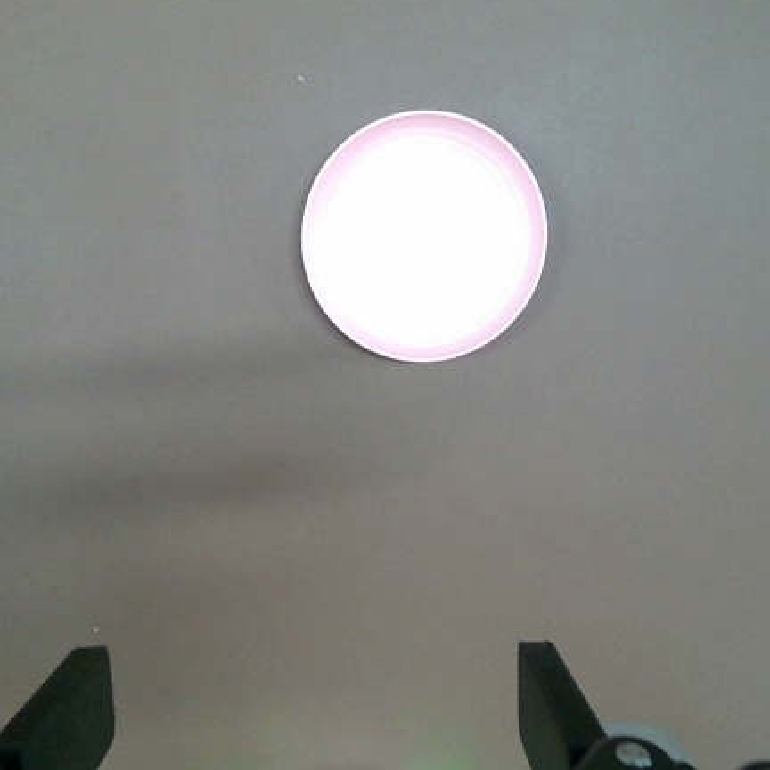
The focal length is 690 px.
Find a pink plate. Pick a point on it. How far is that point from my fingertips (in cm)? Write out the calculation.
Where the fingertips would meet: at (315, 655), depth: about 16.4 cm
Pink plate: at (425, 236), depth: about 56.6 cm
Ahead = object depth - fingertip depth = 56.6 - 16.4 = 40.2 cm
Right of the fingertips: about 6.4 cm
Down from the fingertips: about -19.7 cm
Straight-line distance = sqrt(ahead^2 + right^2 + down^2) = sqrt(40.2^2 + 6.4^2 + (-19.7)^2) = 45.2 cm
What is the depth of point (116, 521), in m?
0.63
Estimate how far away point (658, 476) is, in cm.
62.4
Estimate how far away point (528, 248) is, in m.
0.56
